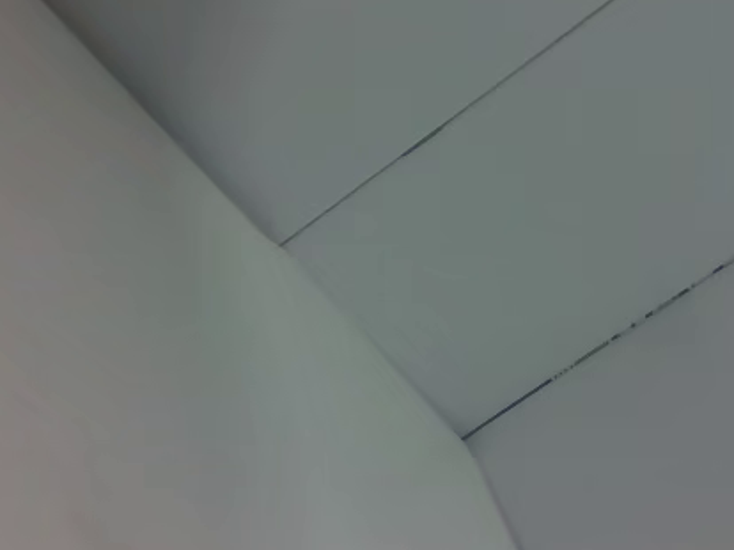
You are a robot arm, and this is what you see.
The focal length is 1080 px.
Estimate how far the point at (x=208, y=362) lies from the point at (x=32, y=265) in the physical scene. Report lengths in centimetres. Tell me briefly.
Estimated: 16.5 cm.
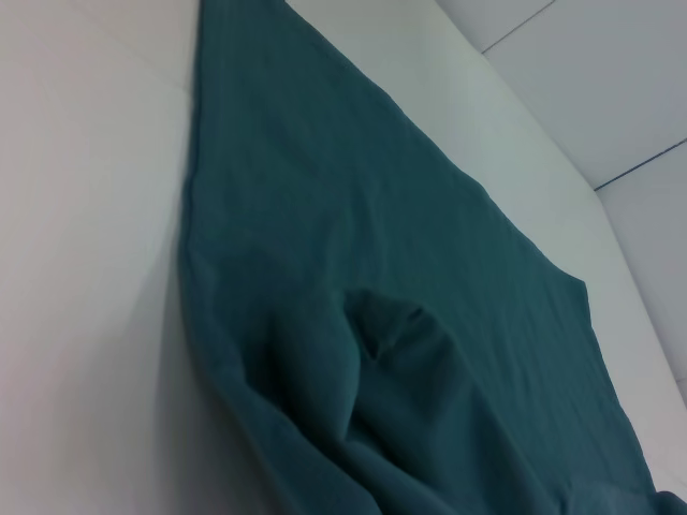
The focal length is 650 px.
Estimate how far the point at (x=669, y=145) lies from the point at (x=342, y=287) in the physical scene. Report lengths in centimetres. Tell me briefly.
Estimated: 95.2 cm.
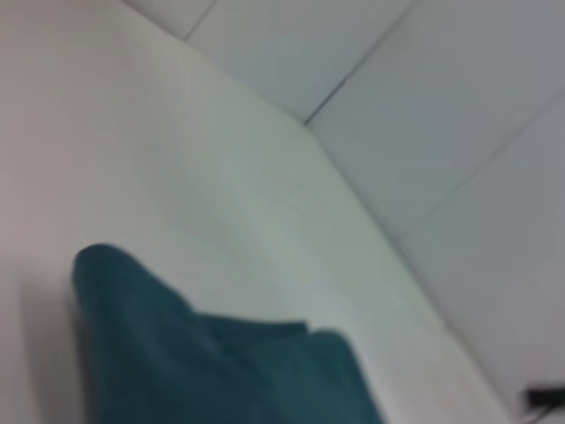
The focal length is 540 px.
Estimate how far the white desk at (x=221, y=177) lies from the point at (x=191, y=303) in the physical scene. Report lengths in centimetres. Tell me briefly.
Estimated: 26.3 cm.
